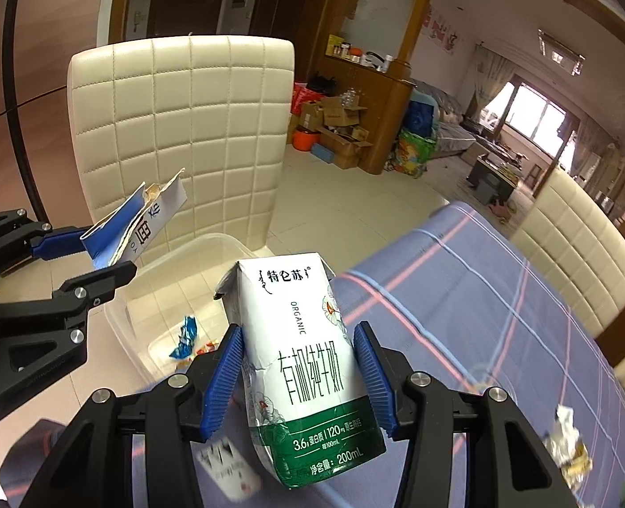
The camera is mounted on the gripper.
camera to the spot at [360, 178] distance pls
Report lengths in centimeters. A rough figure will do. 217 cm
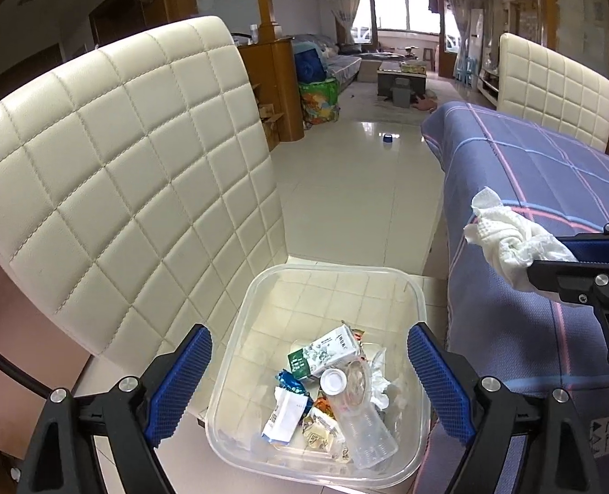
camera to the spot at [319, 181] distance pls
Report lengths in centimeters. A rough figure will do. 169 cm
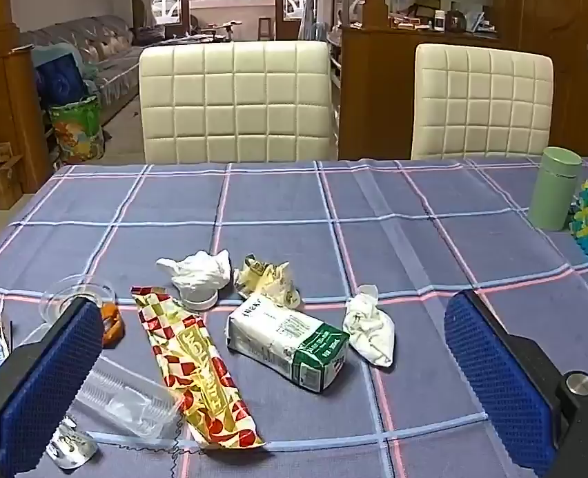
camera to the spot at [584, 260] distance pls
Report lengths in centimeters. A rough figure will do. 49 cm
